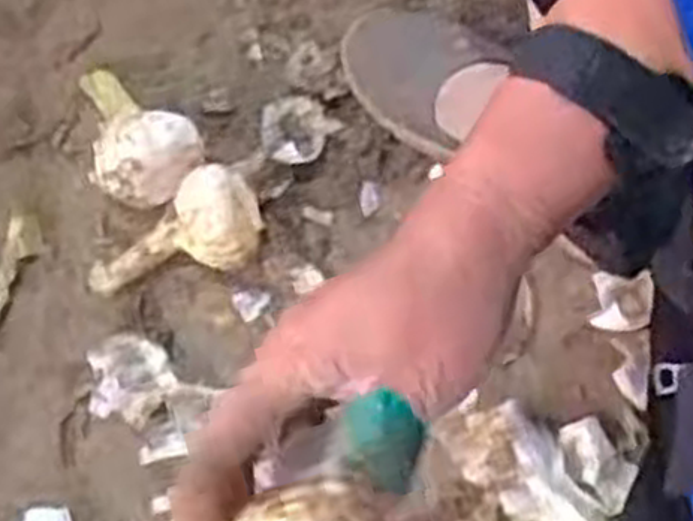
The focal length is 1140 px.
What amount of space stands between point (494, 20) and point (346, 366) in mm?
484

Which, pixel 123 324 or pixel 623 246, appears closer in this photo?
pixel 623 246

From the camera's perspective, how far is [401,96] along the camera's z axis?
72.2cm

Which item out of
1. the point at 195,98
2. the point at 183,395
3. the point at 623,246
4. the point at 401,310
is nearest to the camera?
the point at 401,310

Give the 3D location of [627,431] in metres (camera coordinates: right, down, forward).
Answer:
(0.167, 0.101, 0.681)

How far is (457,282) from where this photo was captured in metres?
0.360

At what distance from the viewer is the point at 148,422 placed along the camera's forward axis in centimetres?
69.8

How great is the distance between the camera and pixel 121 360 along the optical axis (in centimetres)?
71.0

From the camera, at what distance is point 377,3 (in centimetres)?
79.6

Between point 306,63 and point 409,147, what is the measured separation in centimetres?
9.4

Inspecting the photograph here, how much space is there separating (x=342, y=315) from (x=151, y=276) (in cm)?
38.4

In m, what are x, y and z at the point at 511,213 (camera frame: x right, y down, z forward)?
(0.052, -0.015, 0.362)

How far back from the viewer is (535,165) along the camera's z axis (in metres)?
0.361

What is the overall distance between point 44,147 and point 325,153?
19.0cm

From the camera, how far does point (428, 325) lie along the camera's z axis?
1.175ft

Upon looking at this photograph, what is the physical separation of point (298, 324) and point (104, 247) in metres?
0.397

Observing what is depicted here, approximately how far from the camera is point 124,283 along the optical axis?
71.6 centimetres

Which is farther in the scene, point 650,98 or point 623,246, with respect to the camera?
point 623,246

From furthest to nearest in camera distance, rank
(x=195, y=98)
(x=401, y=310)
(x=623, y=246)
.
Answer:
(x=195, y=98)
(x=623, y=246)
(x=401, y=310)

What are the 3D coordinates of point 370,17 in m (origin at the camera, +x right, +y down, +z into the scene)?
(0.017, -0.169, 0.789)

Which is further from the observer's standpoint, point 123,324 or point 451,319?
point 123,324

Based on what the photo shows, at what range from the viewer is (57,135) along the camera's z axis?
2.517 ft

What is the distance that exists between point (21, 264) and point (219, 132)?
15.5 cm
